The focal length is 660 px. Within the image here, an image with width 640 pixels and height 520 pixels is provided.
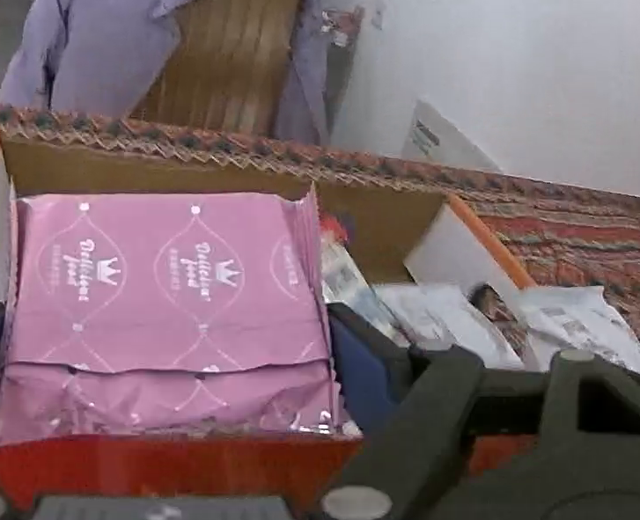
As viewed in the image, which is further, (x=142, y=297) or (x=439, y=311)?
(x=439, y=311)

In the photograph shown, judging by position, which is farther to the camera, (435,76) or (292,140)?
(435,76)

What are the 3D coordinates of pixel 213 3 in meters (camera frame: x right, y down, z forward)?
(-0.179, -0.449, 1.086)

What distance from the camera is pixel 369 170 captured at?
2.213 feet

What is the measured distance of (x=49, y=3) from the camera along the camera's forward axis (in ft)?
3.360

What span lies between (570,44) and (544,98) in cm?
11.9

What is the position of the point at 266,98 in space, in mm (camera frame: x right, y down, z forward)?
(-96, -295, 1184)

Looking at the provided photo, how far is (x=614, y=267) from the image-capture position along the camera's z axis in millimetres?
632

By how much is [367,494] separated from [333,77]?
213.3 cm

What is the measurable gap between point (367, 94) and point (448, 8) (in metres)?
0.462

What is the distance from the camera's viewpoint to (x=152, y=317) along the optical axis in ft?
0.465

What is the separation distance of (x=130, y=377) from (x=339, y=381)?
43 mm

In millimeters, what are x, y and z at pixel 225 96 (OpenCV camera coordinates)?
(-168, -296, 1159)

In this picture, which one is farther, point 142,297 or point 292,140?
point 292,140

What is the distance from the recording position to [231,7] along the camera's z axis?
43.10 inches

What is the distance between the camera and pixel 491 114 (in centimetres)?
136.0

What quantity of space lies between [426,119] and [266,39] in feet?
1.947

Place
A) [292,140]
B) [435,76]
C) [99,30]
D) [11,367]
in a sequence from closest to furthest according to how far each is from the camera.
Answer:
1. [11,367]
2. [99,30]
3. [292,140]
4. [435,76]

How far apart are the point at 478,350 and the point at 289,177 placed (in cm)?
17.5

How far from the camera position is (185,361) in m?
0.136

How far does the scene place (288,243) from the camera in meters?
0.164

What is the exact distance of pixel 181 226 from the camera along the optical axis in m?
0.161

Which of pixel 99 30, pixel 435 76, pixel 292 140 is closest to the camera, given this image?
pixel 99 30
